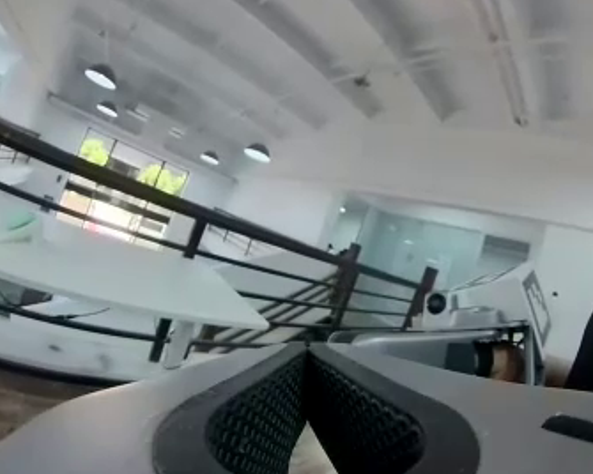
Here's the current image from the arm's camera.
Tell me which of the spot at (215, 223) and the spot at (261, 25) is more distant from the lens. Answer: the spot at (261, 25)
Tell me which of the spot at (158, 61) and the spot at (209, 174) is more distant from the lens. Answer: the spot at (209, 174)
Tell me which of the spot at (308, 115) and the spot at (487, 6) is more distant from the lens. Answer: the spot at (308, 115)
What is the distance between the camera and the spot at (239, 80)? Answer: 4.84 m
Estimate, in the real 3D scene, the distance from the spot at (209, 174) to the spot at (158, 61). Answer: 3.29 m
